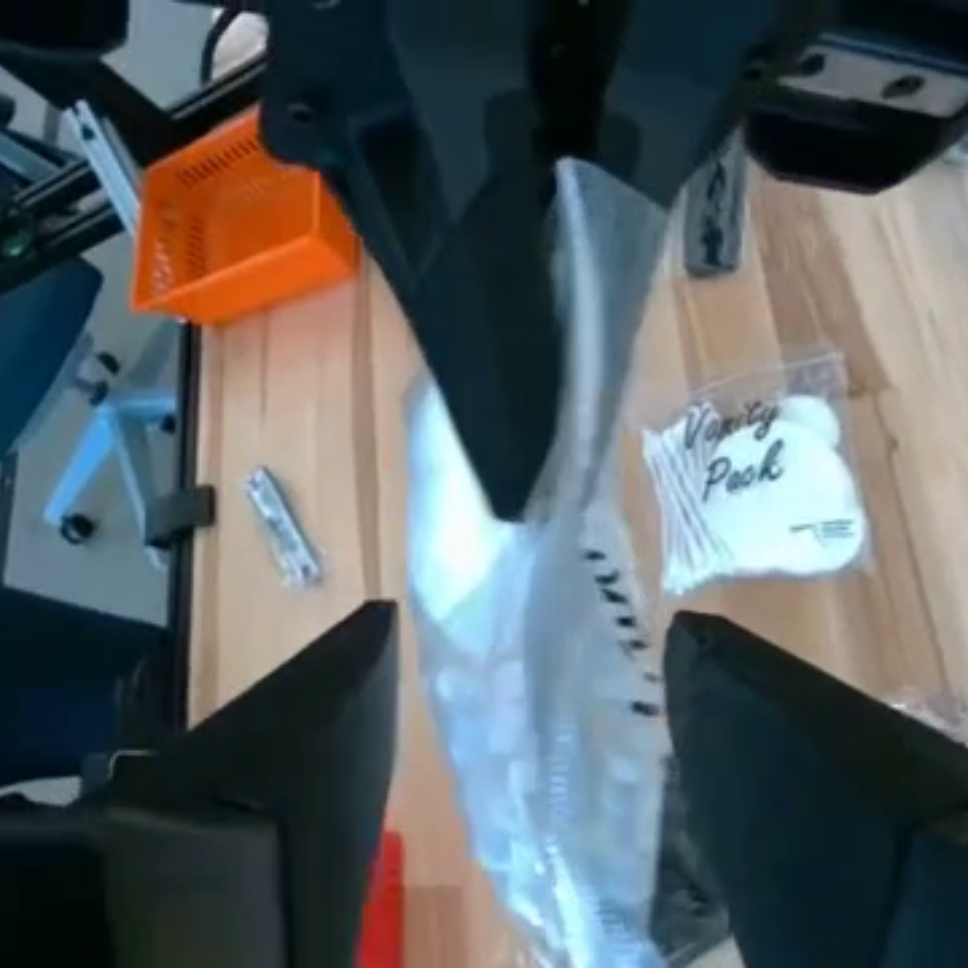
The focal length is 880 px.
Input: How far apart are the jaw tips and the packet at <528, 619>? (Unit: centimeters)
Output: 0.2
